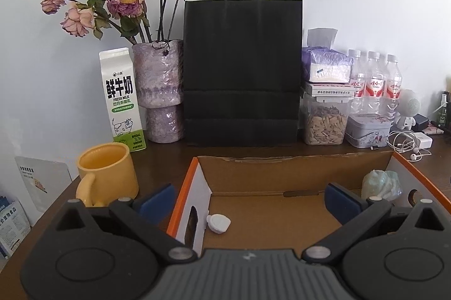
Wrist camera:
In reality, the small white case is 3 cm wide.
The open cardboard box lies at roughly 35 cm from the camera.
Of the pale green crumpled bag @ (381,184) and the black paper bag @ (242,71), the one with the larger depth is the black paper bag.
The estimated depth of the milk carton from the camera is 44 cm.
